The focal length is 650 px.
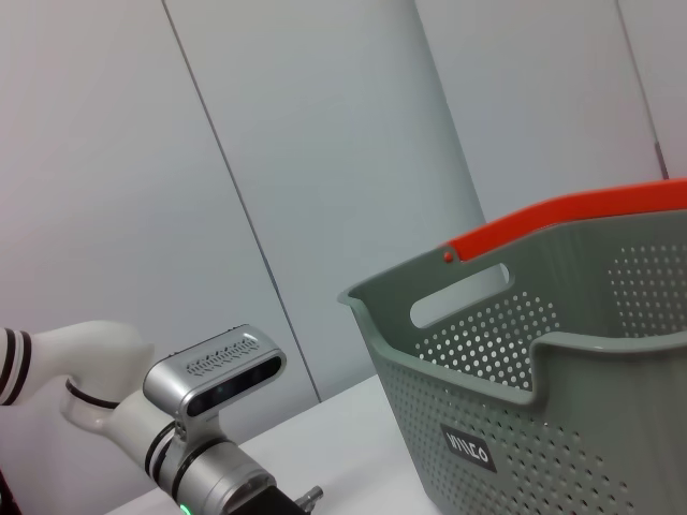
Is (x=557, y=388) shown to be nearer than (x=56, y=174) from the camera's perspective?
Yes

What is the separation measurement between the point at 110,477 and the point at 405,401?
534 mm

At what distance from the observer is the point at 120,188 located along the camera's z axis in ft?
2.75

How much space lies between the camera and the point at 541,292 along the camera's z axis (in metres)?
0.64

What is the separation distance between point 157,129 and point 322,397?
1.431 feet

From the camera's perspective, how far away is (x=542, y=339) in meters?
0.29

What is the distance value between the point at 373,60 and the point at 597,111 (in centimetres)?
38.3

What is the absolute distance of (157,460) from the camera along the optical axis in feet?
1.70

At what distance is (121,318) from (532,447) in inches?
25.08

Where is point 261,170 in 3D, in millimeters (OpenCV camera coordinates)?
(-122, -124, 895)

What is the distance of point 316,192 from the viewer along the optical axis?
923 millimetres

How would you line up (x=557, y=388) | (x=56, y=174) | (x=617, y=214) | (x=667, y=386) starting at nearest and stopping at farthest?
(x=667, y=386) → (x=557, y=388) → (x=617, y=214) → (x=56, y=174)

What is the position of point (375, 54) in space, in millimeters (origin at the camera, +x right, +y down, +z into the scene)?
(36, -295, 935)

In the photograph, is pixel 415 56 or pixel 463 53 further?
pixel 415 56

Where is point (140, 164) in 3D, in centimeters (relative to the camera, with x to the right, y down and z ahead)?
(-27.0, -12.3, 84.4)

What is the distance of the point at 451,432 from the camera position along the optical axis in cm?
43.1

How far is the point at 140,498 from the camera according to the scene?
814 millimetres

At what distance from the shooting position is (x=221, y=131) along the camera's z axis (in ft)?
2.87

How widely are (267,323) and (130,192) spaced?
0.830ft

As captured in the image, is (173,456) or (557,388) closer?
(557,388)

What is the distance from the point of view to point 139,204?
0.85m

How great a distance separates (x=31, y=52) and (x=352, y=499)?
0.64m

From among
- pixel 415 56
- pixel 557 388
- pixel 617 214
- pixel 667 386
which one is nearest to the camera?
pixel 667 386
